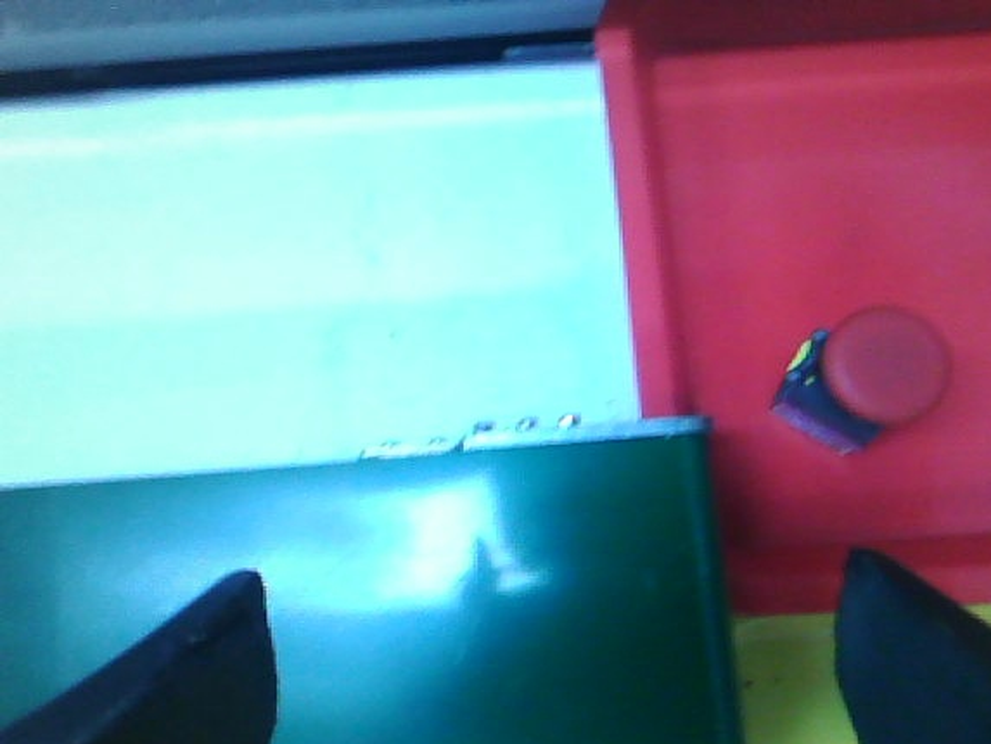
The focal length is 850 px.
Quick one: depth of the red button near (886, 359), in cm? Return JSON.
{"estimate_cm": 26.1}
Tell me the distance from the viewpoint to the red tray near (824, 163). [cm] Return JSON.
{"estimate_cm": 35.8}
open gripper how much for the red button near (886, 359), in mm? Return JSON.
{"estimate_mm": 37}
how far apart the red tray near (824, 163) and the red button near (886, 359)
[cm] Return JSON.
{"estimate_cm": 13.0}
